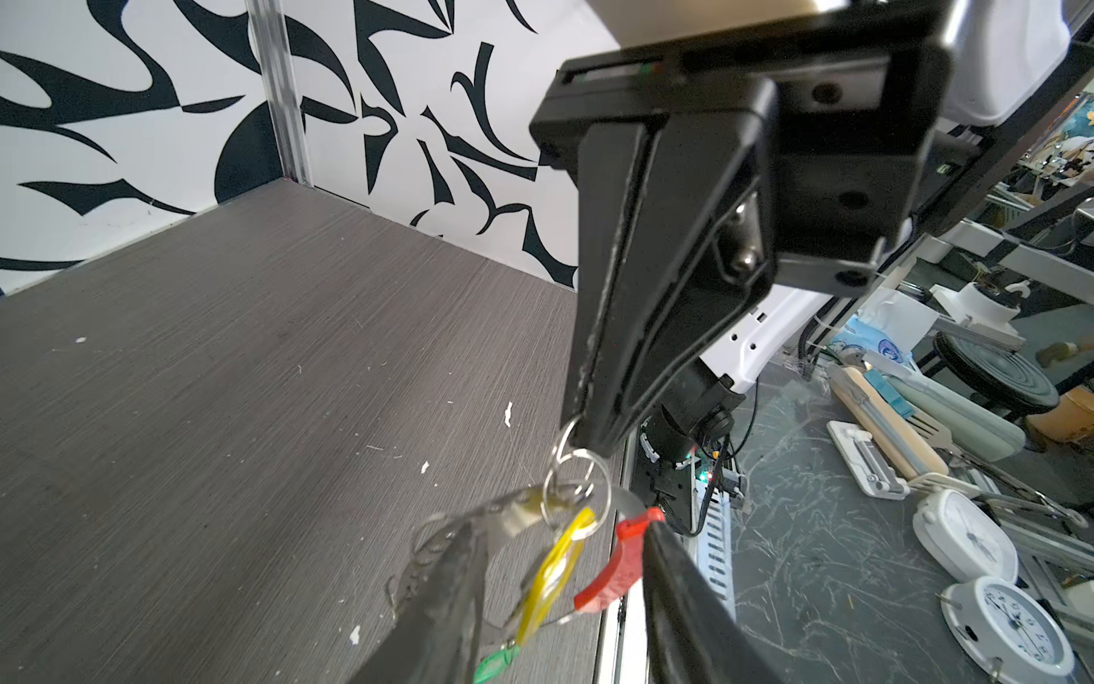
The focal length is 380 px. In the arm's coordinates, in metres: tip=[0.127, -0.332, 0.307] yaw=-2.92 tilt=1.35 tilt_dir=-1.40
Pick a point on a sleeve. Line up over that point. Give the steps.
Sleeve: pixel (621, 563)
Going straight down, the gripper lands: below the picture
Offset right in the picture ≈ 0.022 m
Offset up in the picture ≈ 0.004 m
Picture right, in the arm's axes = (cos(yaw), sin(yaw)) = (cos(-2.92), sin(-2.92)) = (-0.976, -0.220)
Picture up, in the arm's axes = (-sin(yaw), cos(yaw)) = (0.220, -0.976)
Move = offset right * picture right + offset up * picture up = 0.022 * (-0.976, -0.220) + 0.004 * (0.220, -0.976) = (-0.021, -0.009) m
Target = tip + move = (0.127, -0.332) + (-0.021, -0.009) = (0.106, -0.341) m
Length of the move = sqrt((-0.021)^2 + (-0.009)^2) = 0.023 m
Lined up already (within 0.02 m)? 0.023 >= 0.02, so no
